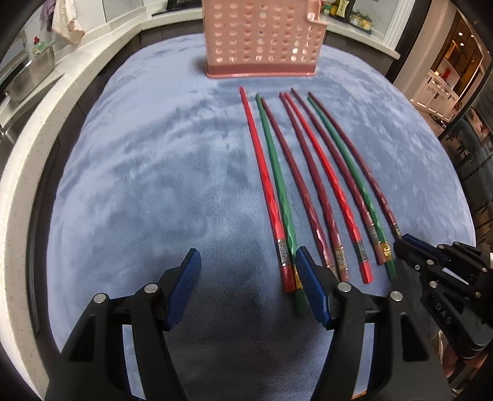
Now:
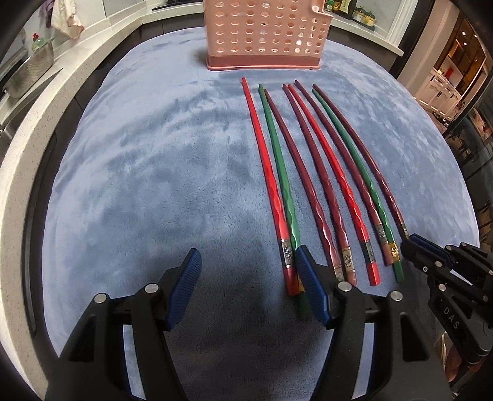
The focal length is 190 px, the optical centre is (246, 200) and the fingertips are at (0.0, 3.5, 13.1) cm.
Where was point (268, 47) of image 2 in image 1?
[265, 55]
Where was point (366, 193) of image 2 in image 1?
[358, 196]
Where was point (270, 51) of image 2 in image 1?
[267, 59]
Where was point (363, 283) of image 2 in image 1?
[356, 281]
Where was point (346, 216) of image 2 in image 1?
[339, 218]
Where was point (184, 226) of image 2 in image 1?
[187, 228]
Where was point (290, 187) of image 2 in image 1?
[285, 191]
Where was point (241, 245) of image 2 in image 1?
[240, 245]
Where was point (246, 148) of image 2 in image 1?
[244, 155]
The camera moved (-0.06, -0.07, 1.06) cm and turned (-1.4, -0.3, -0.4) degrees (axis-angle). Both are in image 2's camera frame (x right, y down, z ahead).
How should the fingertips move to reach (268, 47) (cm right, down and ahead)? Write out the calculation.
In image 1: (265, 55)
Lens distortion: too large to triangulate
Depth ≈ 19.9 cm
Right of the camera ≈ 3.0 cm
Down from the camera ≈ -21.2 cm
From the fingertips = (right, down, depth) - fingertips = (3.0, -21.2, 19.9) - (0.0, 3.5, 13.1) = (3.0, -24.7, 6.8) cm
Between the fingers? no
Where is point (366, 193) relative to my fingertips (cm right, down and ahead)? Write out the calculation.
In image 1: (358, 196)
Lens distortion: too large to triangulate
Depth ≈ 14.9 cm
Right of the camera ≈ 11.0 cm
Down from the camera ≈ -0.6 cm
From the fingertips = (right, down, depth) - fingertips = (11.0, -0.6, 14.9) - (0.0, 3.5, 13.1) = (11.0, -4.1, 1.8) cm
Between the fingers? no
